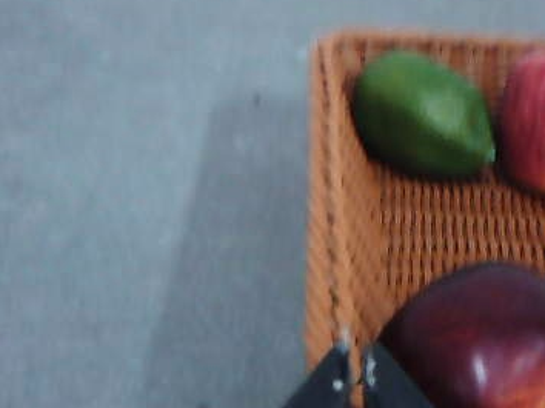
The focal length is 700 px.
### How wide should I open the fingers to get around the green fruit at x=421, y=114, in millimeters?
56 millimeters

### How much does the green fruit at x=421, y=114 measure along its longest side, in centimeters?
8.2 centimeters

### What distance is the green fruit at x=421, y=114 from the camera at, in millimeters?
345 millimeters

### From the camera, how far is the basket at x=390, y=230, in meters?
0.334 meters

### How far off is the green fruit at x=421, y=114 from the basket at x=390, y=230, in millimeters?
60 millimeters

